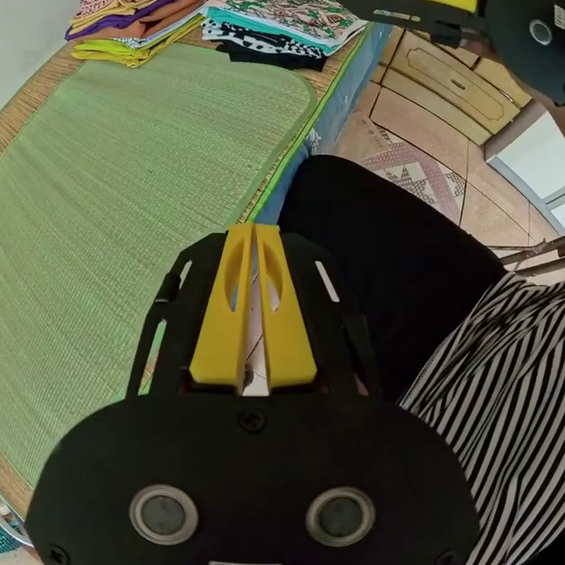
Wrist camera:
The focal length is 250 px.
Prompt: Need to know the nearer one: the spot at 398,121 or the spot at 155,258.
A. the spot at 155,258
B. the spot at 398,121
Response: A

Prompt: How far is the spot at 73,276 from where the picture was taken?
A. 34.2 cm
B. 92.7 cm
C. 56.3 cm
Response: A

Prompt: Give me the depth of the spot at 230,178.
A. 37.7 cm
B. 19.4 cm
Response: A

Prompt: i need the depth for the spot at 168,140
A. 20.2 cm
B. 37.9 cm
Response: B

